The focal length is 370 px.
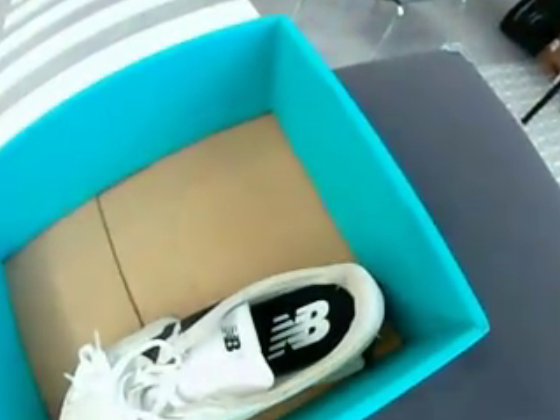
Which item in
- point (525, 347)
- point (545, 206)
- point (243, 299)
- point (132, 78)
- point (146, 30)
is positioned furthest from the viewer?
point (146, 30)

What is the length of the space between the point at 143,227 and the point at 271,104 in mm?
182

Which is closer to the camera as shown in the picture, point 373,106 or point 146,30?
point 373,106

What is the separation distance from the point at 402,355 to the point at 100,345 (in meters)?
0.275

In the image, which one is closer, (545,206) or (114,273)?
(114,273)

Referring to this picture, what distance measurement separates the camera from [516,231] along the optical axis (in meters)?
0.371

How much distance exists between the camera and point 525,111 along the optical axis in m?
1.493

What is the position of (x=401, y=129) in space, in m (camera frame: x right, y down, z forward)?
(0.138, -0.101, 0.422)

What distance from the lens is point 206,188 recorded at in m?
0.373

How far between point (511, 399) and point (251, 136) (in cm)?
39.5

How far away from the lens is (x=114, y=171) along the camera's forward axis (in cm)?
35.9

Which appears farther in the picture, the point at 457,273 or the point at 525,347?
the point at 525,347

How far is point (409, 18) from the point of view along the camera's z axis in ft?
5.605

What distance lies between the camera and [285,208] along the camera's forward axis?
1.197 feet

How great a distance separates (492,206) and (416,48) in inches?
59.19

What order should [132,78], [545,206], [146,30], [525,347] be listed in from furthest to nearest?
1. [146,30]
2. [545,206]
3. [525,347]
4. [132,78]

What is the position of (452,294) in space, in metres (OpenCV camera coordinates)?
(0.106, 0.050, 0.207)

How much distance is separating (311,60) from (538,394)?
0.398m

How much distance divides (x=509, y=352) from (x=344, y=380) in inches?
7.39

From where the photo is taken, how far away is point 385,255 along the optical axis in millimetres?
279

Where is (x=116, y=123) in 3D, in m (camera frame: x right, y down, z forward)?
(-0.149, -0.084, 0.307)

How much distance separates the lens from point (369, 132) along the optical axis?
0.796ft

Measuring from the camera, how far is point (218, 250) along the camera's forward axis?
13.67 inches
